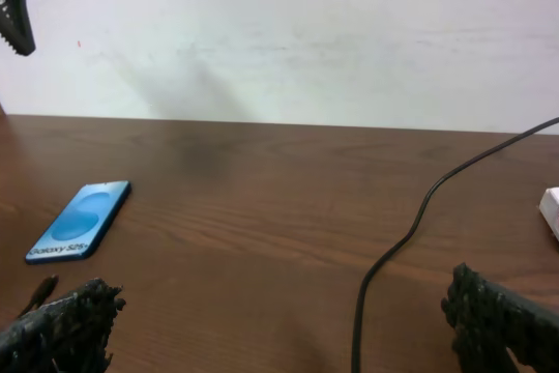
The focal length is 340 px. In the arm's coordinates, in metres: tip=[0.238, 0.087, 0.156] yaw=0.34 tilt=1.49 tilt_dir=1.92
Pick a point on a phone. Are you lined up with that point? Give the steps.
Phone: at (68, 242)
Going straight down, the gripper lands: below the image
Offset right in the image ~ -0.249 m
Offset up in the image ~ 0.232 m
Image right, in the arm's axes = (cos(yaw), sin(yaw)) = (cos(0.34), sin(0.34)) = (0.943, 0.333)
Image up, in the arm's axes = (-sin(yaw), cos(yaw)) = (-0.333, 0.943)
Move = offset right * image right + offset up * image up = -0.249 * (0.943, 0.333) + 0.232 * (-0.333, 0.943) = (-0.312, 0.136) m
Goal = tip + move = (0.238, 0.087) + (-0.312, 0.136) = (-0.074, 0.223) m
Distance to move = sqrt((-0.312)**2 + 0.136**2) = 0.340 m
Lined up (within 0.02 m)? 0.340 >= 0.02, so no
